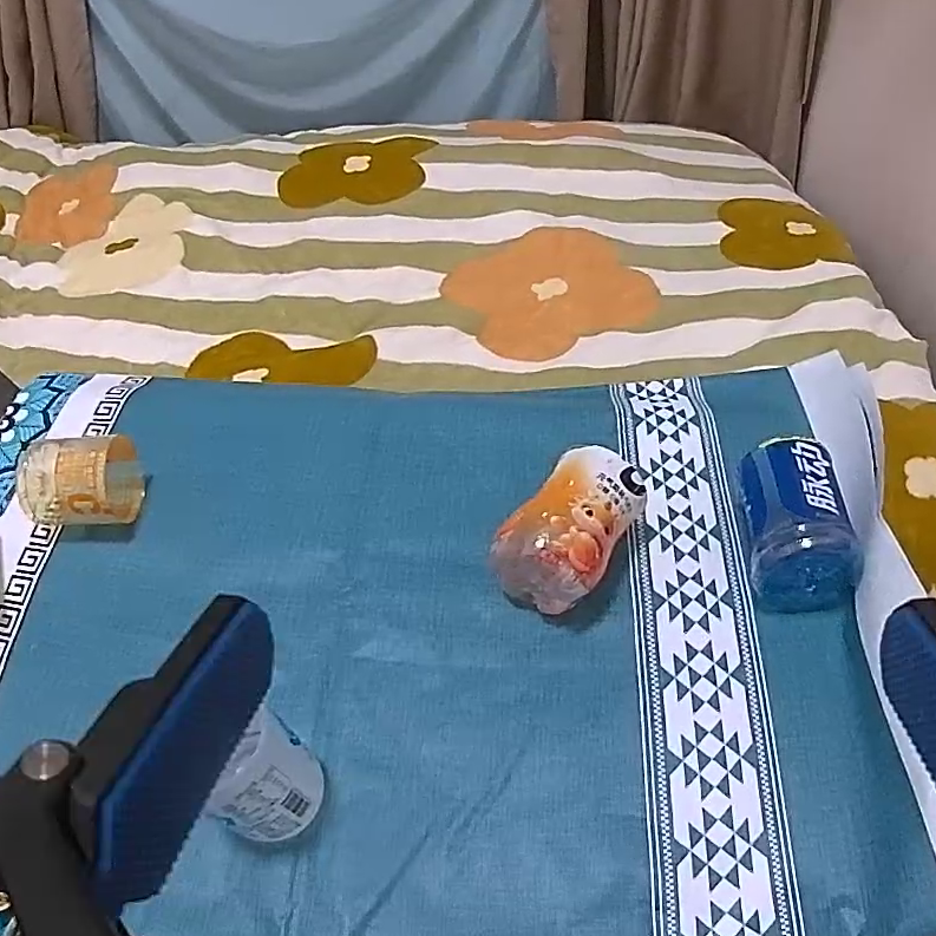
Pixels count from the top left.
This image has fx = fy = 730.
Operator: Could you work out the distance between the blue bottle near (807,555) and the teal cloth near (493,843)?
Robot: around 22.3 cm
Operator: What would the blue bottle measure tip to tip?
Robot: around 10.3 cm
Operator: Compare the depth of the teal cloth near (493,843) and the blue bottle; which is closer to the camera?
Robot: the teal cloth
